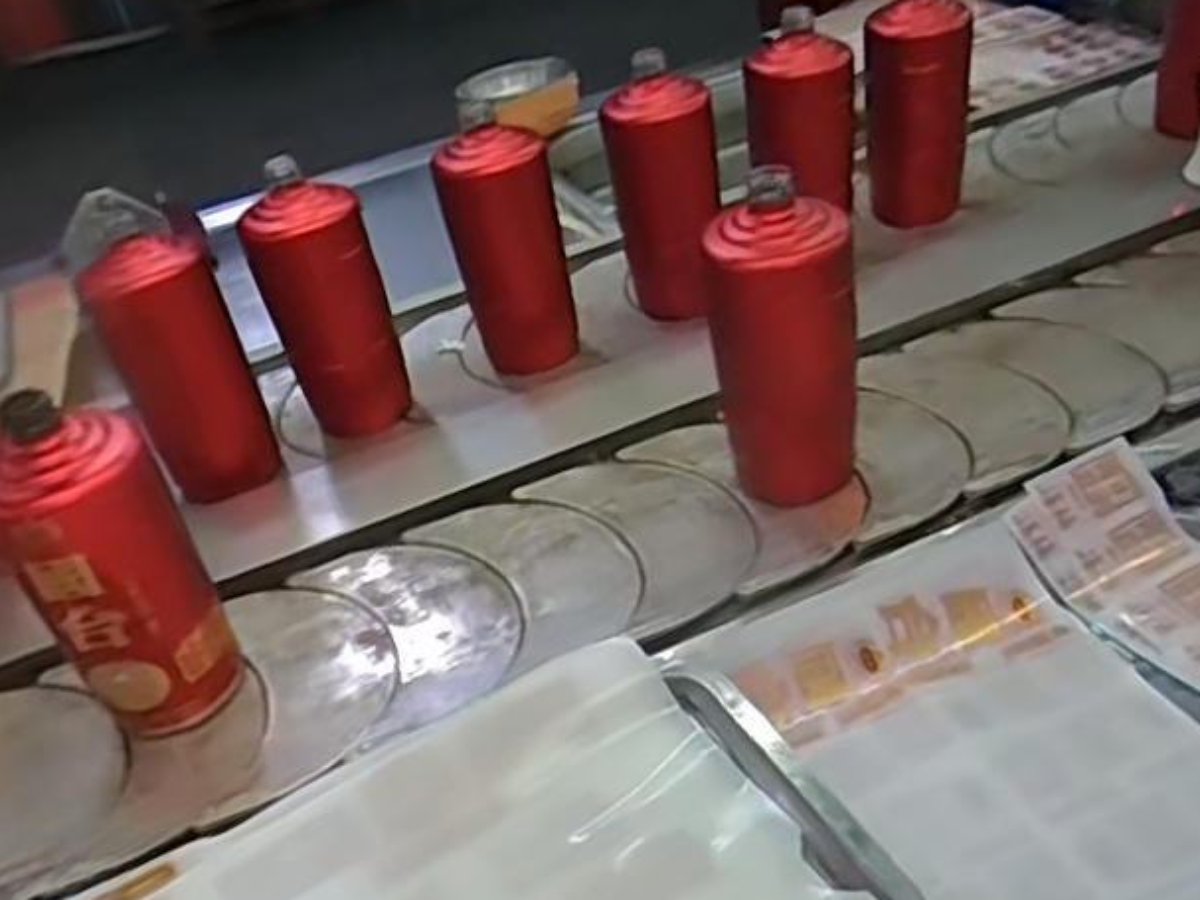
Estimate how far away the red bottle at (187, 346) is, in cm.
75.6
